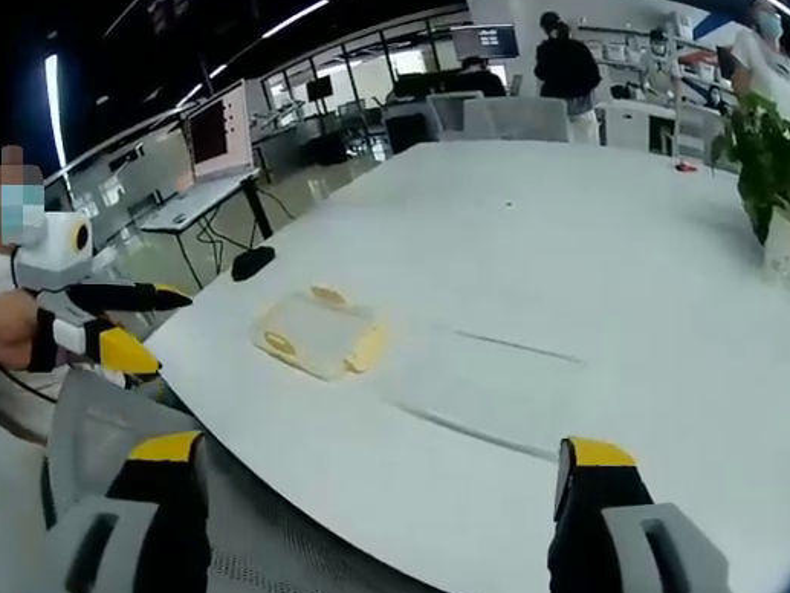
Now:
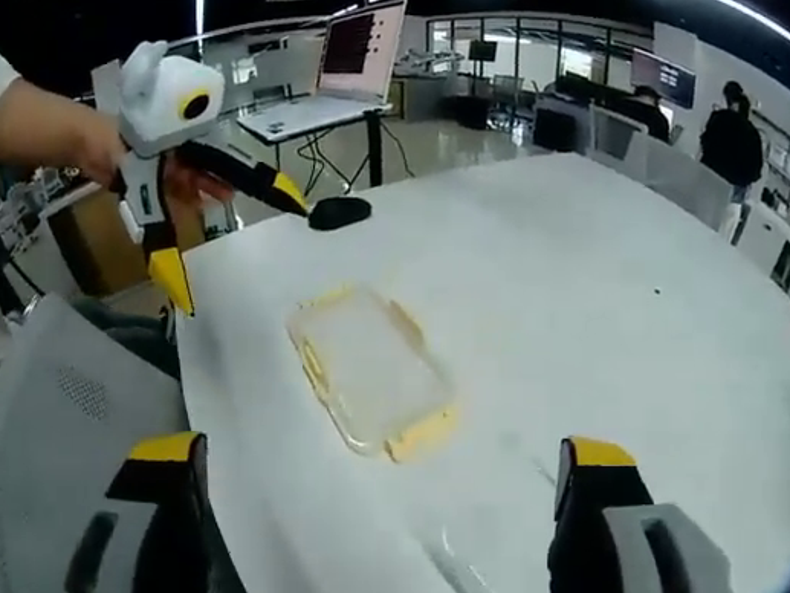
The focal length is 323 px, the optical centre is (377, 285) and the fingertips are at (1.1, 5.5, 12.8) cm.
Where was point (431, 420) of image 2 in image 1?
[367, 335]
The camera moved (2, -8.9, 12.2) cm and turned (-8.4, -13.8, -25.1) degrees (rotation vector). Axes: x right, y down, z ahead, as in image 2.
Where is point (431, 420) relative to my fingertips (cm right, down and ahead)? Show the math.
Same point in image 1: (367, 335)
Lens distortion: small
Corrected for the turn = (367, 335) rotated by (8.4, 13.8, 25.1) degrees = (433, 297)
Disparity in y = 297 − 420 = -123 px
Pixels from centre = 297 − 285 = 12 px
Depth = (focal length × move down − pixels from centre × move ahead) / disparity = (323 × (-8.9) − 12 × 12.2) / (-123) = (-2874.7 − 146.4) / (-123) = -3021.1 / (-123) = 24.6 cm
Right of the camera ≈ 4.4 cm
Down from the camera ≈ 11.1 cm
Offset = (right, down, depth) − fingertips = (4.4, 11.1, 24.6) − (1.1, 5.5, 12.8) = (3.3, 5.6, 11.8) cm
Between the fingers? no
